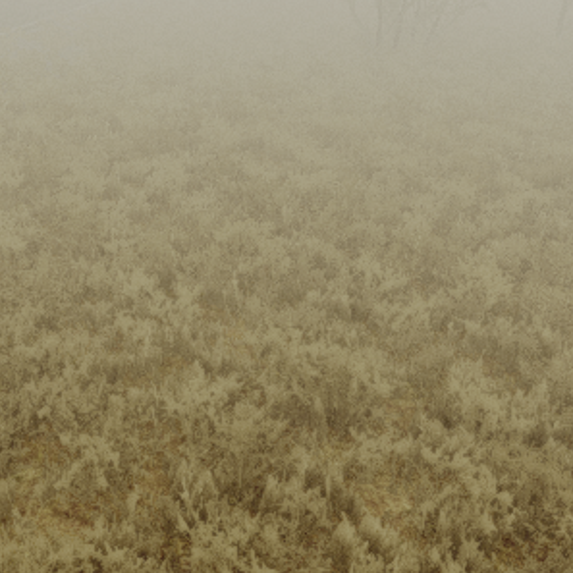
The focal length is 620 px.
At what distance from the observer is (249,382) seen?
5.88m

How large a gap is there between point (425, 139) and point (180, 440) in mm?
8408

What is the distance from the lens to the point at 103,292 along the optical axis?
643cm

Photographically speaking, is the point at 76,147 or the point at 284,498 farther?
the point at 76,147

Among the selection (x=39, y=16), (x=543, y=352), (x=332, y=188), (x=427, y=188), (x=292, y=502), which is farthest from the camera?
(x=39, y=16)

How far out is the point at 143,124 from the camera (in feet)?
34.1

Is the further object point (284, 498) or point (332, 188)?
point (332, 188)

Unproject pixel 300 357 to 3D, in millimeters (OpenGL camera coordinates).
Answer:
(72, -555, -5458)

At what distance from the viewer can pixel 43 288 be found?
5849 millimetres

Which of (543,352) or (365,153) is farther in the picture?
(365,153)

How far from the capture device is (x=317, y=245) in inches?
296

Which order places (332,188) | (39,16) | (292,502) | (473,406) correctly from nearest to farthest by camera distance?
(292,502), (473,406), (332,188), (39,16)

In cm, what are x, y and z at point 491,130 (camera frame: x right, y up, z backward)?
(350, 280, -1141)

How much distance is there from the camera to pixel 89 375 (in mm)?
5340

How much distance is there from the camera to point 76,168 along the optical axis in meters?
8.43

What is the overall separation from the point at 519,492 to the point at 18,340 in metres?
3.85

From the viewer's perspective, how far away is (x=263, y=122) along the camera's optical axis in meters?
10.6

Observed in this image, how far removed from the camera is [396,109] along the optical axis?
41.4 ft

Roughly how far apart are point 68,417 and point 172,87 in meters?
9.62

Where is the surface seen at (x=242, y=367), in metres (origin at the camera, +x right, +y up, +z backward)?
(-0.43, -0.69, -5.78)

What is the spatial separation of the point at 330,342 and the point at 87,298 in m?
2.71

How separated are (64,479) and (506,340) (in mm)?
4249

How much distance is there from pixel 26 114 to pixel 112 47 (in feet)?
20.8
